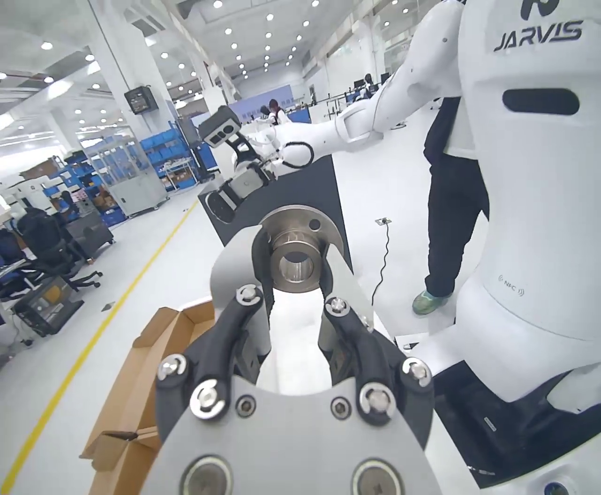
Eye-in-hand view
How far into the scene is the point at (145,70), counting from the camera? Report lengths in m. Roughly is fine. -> The point at (145,70) sits about 4.6 m away.
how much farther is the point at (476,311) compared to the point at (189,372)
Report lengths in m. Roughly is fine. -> 0.3 m behind.
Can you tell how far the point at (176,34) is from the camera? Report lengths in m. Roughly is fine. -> 5.0 m.
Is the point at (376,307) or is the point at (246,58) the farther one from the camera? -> The point at (246,58) sits farther back.
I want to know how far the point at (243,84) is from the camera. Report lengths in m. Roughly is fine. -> The camera is 6.6 m from the point at (243,84).
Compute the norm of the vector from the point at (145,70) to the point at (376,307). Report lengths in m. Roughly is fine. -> The distance is about 6.5 m.
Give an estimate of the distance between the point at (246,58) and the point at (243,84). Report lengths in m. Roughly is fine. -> Approximately 0.7 m.
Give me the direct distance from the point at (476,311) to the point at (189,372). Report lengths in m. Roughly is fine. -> Roughly 0.4 m in a straight line.
